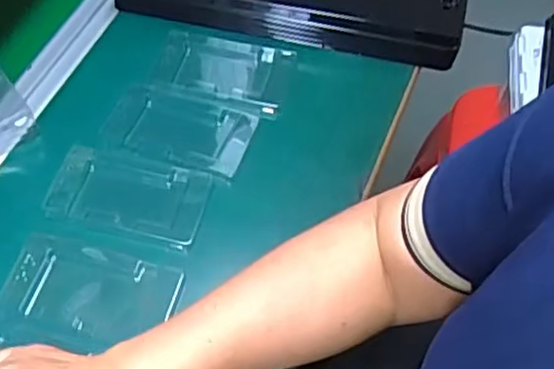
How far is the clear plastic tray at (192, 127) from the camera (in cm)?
55.9
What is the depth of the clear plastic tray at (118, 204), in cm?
52.3
